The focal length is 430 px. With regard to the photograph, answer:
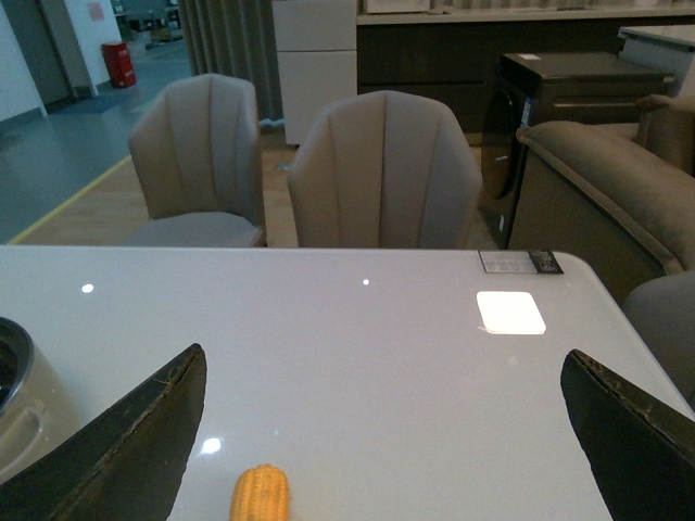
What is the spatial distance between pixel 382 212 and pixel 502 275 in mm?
381

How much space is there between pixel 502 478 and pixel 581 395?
419 mm

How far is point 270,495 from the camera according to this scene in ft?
1.224

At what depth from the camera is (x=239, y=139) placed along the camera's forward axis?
1.270m

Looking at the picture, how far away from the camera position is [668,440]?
7.1 centimetres

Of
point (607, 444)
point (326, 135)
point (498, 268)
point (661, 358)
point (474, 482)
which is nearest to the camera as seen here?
point (607, 444)

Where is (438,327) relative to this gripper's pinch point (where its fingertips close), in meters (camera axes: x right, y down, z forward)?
(0.128, 0.071, 0.553)

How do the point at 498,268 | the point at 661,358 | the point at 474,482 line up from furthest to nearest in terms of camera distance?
the point at 498,268 → the point at 661,358 → the point at 474,482

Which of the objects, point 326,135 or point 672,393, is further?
point 326,135

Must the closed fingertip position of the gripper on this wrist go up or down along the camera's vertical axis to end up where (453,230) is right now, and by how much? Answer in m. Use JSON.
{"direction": "up", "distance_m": 0.102}

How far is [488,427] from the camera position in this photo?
50.1 cm

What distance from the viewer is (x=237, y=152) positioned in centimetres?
130.3

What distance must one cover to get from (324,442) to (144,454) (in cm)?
43.9

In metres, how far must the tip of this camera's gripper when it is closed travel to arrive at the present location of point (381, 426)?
0.436

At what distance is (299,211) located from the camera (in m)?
0.992

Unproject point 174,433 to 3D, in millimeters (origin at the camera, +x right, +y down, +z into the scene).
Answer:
(-34, 33, 84)

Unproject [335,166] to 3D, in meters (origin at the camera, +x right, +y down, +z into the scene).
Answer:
(-0.030, -0.232, 1.013)

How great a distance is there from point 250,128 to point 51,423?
3.324 feet

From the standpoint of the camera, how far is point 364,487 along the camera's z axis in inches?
17.03

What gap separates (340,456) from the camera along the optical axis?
465mm

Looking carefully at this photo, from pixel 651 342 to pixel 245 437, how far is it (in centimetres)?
58.2

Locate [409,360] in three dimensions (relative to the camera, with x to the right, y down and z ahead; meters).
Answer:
(0.085, 0.131, 0.594)

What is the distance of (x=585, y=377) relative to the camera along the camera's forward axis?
0.091 meters

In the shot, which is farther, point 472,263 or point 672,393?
point 472,263

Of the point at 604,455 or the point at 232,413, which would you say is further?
the point at 232,413

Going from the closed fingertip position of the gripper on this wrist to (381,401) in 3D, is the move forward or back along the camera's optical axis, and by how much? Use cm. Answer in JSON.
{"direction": "forward", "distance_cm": 43.4}

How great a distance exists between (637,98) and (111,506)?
210.3 cm
